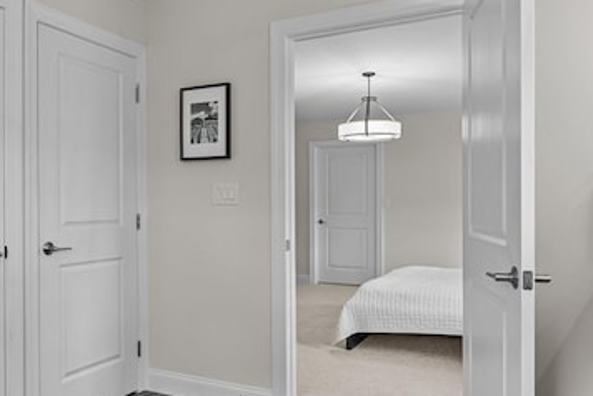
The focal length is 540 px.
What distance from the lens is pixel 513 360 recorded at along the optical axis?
70.0 inches

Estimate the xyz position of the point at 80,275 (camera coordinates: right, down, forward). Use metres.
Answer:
(-1.18, 0.42, 2.80)

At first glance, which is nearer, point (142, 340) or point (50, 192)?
point (50, 192)

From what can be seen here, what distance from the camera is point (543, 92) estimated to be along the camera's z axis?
2.46 metres

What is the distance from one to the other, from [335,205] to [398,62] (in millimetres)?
3278

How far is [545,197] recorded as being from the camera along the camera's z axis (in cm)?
247

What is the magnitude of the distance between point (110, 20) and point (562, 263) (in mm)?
2620

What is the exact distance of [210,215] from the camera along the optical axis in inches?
124

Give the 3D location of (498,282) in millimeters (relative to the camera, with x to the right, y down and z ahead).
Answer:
(675, 289, 1938)

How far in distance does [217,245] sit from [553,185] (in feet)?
5.59

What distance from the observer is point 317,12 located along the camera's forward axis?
114 inches

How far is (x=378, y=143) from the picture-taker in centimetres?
765

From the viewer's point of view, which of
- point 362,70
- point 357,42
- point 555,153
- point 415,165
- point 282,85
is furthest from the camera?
point 415,165

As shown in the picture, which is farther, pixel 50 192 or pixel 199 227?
pixel 199 227

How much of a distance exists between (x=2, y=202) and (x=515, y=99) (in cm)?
212

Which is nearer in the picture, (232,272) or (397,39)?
(232,272)

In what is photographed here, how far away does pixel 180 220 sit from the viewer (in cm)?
322

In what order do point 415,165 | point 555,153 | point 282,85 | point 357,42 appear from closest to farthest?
point 555,153
point 282,85
point 357,42
point 415,165

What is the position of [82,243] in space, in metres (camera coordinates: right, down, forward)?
(-1.17, 0.25, 2.81)

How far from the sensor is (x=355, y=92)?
239 inches

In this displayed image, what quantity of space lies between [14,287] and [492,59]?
2241 millimetres

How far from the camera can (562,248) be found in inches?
96.5

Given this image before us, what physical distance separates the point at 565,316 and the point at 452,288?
7.02 feet
